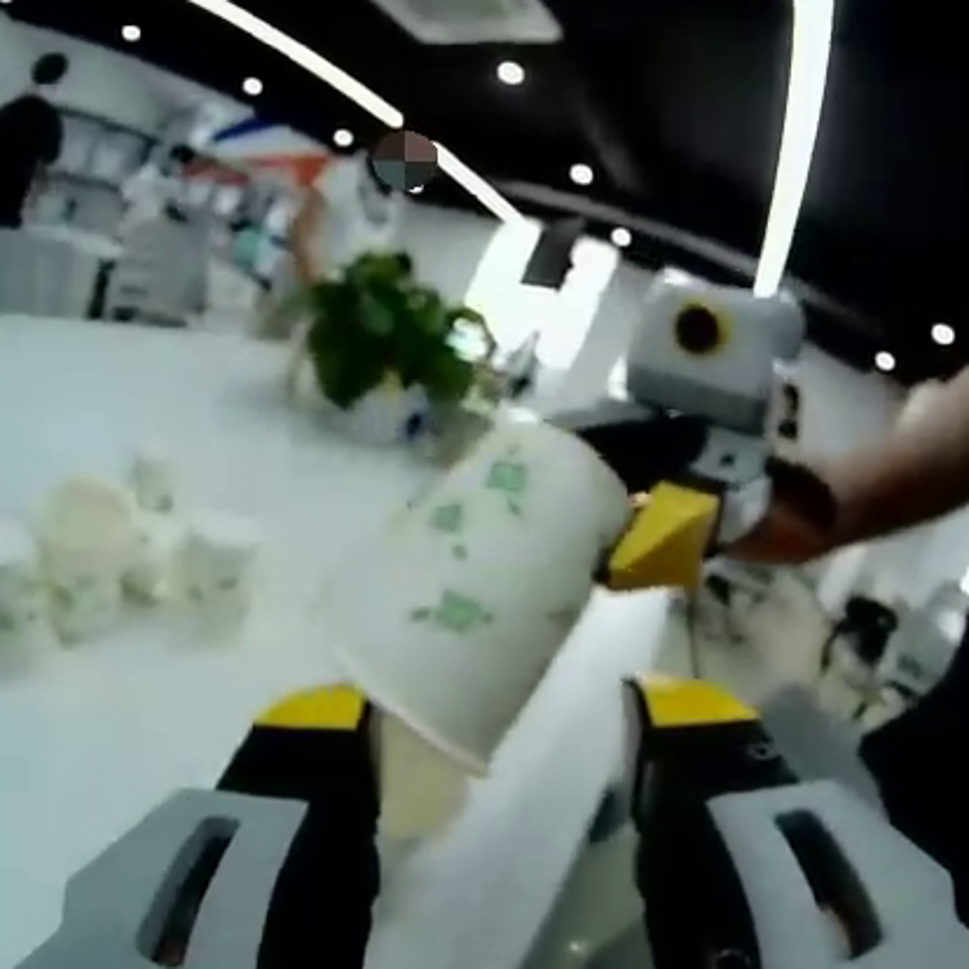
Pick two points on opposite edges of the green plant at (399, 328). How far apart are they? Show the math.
Real size ≈ 29.2 cm
Edges: (309, 333), (485, 325)
Apparent size = √((485 - 309)² + (333 - 325)²) = 176 px
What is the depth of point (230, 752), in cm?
22.6
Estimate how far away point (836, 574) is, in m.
3.64
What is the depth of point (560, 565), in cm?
12.2
